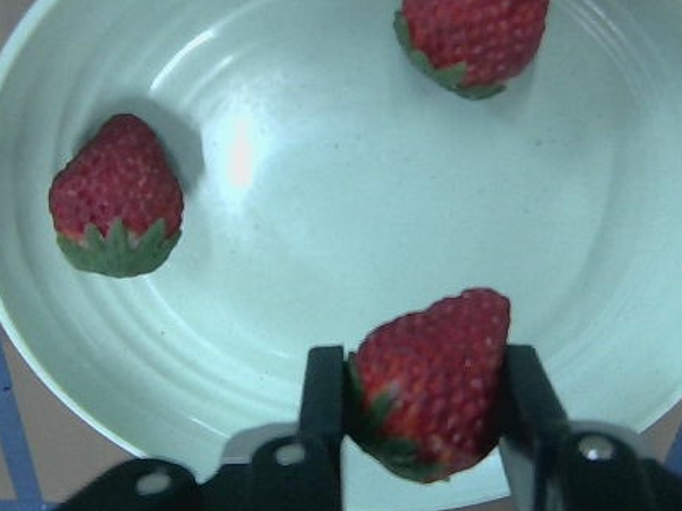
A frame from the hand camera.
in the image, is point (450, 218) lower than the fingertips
No
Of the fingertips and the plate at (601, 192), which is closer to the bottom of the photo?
The fingertips
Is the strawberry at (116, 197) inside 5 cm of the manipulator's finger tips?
No
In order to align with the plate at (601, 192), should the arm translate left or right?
Right
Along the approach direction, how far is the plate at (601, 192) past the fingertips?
2.0 in
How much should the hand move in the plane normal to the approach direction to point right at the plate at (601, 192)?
Right by 1.9 in, then up by 1.2 in
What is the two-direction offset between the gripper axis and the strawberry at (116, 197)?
Left by 2.7 in, then up by 1.4 in
